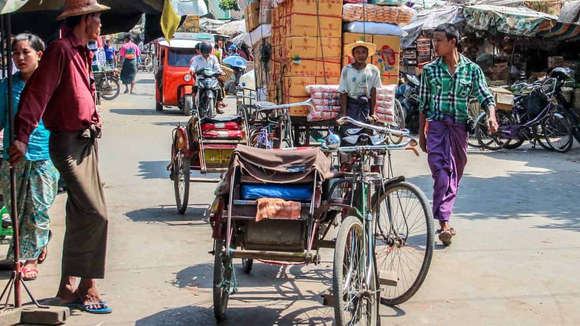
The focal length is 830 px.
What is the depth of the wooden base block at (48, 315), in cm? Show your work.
Edge pixels: (20, 316), (69, 316)
True size ≈ 29.8 cm
Size in the image = 69 − 20 = 49 px
Depth = focal length × true size / size in the image = 830 × 29.8 / 49 = 504.8 cm
